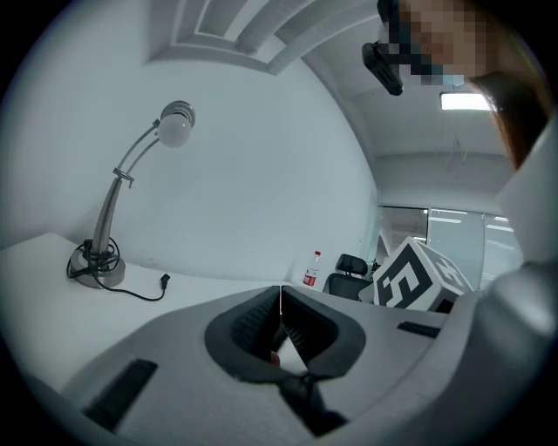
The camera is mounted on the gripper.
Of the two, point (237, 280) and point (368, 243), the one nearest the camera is point (237, 280).
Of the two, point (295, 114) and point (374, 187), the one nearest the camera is point (295, 114).
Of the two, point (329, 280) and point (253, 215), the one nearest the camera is point (253, 215).
